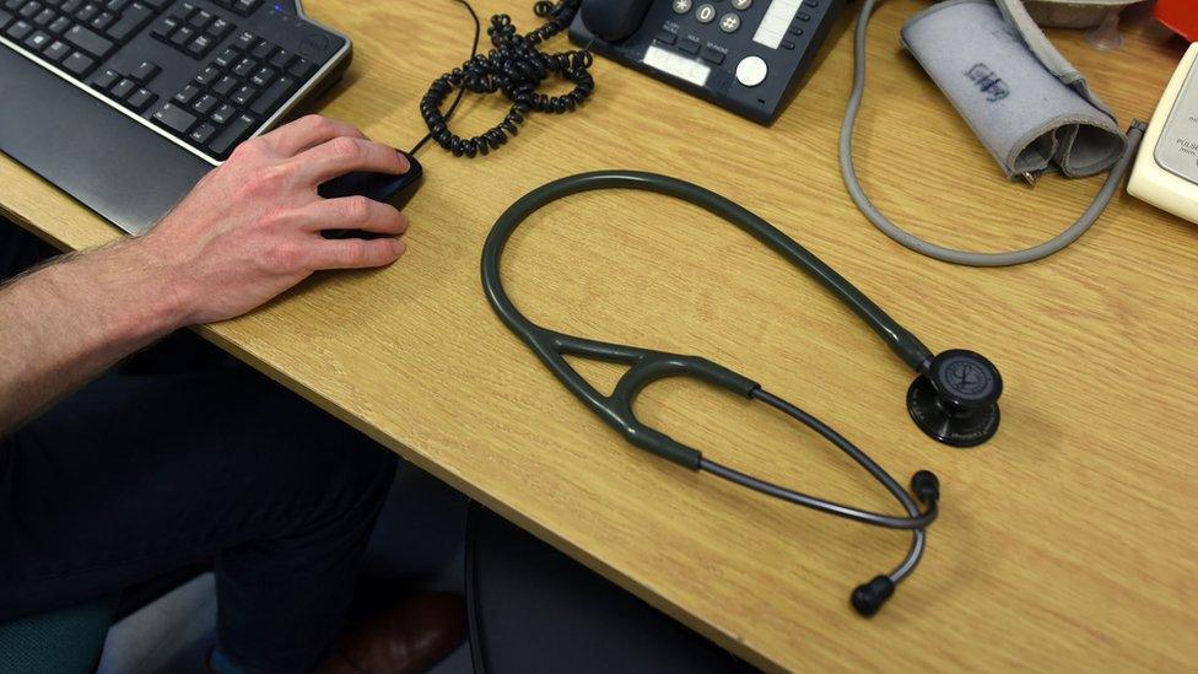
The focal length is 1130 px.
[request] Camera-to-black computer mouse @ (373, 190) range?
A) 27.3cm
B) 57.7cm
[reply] B
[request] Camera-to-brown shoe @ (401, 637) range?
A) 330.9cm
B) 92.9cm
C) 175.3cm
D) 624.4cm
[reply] B
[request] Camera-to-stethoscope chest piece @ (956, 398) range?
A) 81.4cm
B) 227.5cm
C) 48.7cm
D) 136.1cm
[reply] C
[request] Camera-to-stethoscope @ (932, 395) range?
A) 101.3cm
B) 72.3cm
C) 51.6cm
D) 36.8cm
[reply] C
